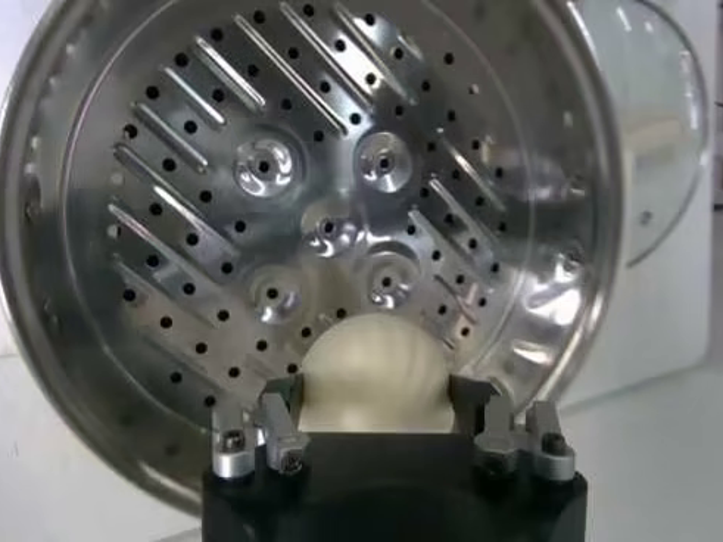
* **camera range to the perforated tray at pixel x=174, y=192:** 258 mm.
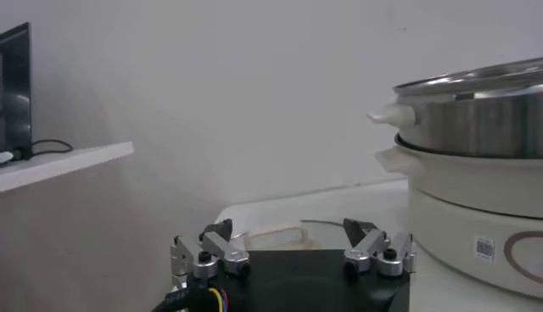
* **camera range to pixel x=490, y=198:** 269 mm.
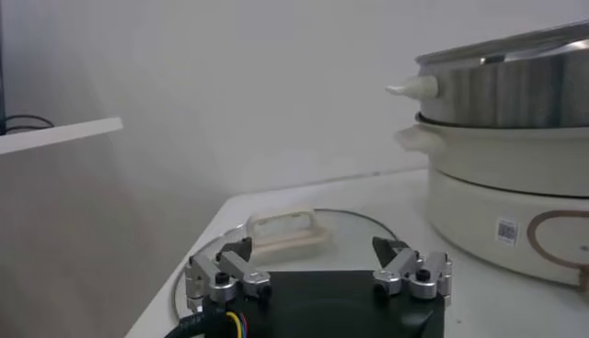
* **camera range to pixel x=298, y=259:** 385 mm.
